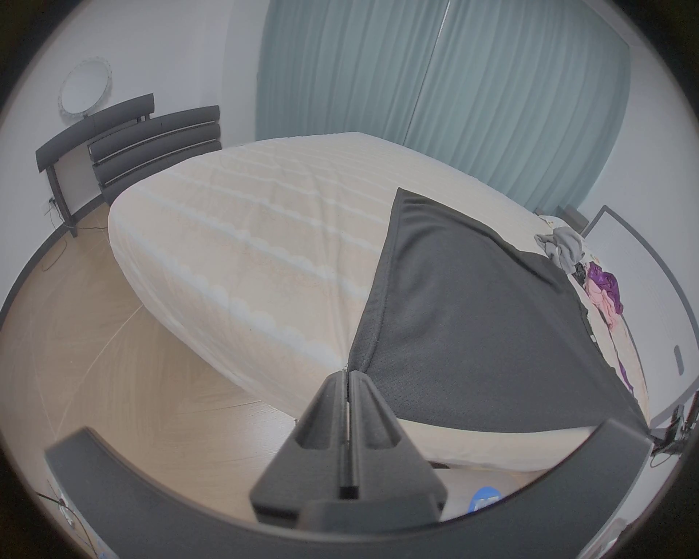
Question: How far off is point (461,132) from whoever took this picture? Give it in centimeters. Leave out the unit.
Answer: 109.4

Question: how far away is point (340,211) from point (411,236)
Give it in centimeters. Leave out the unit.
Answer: 11.8

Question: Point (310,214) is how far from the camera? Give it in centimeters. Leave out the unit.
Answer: 26.6

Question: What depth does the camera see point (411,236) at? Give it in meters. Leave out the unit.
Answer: 0.248

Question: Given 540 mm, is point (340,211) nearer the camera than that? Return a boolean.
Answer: true

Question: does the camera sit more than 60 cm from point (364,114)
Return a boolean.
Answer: true

